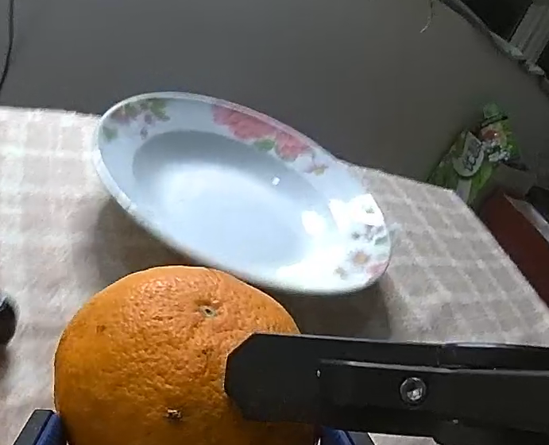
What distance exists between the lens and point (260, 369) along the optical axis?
0.098 meters

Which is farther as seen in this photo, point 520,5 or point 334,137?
point 520,5

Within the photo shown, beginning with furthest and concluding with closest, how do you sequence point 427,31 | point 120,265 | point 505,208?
point 505,208
point 427,31
point 120,265

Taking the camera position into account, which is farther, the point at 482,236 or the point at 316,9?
the point at 316,9

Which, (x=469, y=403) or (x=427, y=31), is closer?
(x=469, y=403)

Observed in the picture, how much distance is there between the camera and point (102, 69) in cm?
58.0

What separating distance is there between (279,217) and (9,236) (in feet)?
0.529

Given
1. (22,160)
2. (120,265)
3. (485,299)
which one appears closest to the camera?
(120,265)

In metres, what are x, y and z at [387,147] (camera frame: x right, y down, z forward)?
(0.213, -0.142, 0.896)

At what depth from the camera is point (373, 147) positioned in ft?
2.886

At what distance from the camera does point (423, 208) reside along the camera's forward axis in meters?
0.455

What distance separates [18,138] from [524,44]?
223.6cm

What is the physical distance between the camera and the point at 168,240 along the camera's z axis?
0.651 ft

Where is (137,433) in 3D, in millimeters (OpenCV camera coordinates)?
(-29, 45, 95)

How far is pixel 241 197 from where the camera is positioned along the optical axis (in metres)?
0.302

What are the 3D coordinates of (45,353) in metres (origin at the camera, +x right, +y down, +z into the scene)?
(-0.087, 0.049, 0.167)

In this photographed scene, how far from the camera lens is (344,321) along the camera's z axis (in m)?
0.264

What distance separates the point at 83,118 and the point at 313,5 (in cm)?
44.5

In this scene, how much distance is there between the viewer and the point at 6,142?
0.257 metres

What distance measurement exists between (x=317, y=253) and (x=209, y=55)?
0.439m

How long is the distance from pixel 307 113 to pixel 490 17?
1.535 metres

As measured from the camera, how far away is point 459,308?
0.338m

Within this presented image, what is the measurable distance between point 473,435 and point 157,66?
24.19 inches
